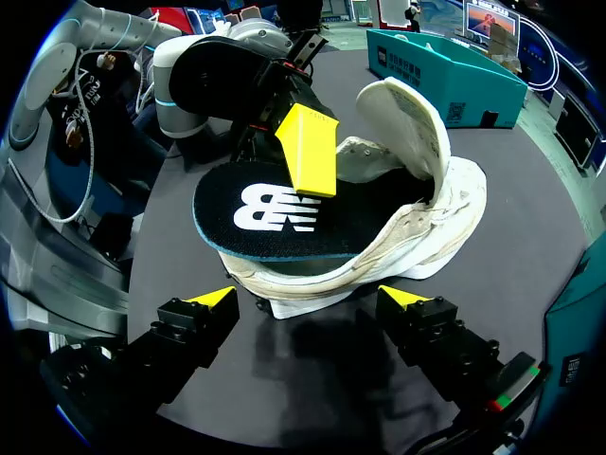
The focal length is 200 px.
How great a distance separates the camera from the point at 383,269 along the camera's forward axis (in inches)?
4.92

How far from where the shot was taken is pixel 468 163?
6.55 inches

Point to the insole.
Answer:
(275,213)

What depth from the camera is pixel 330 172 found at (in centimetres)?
9.3

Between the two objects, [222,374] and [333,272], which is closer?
[333,272]

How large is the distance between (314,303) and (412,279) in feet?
0.338

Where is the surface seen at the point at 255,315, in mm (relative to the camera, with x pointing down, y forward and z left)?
(104, 191, 55)

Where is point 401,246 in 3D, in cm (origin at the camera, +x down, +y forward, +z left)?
(1.8, 11.6, -6.0)

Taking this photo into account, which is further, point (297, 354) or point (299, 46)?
point (297, 354)

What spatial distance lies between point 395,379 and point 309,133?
21.5cm

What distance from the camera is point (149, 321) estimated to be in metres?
0.198

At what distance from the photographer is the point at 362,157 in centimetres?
14.8

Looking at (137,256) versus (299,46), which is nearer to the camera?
(299,46)

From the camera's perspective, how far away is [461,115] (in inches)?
9.92

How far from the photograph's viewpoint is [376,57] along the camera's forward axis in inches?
15.52

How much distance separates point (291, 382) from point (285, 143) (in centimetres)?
20.5

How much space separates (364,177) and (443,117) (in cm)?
26.0

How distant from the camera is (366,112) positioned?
11.8cm
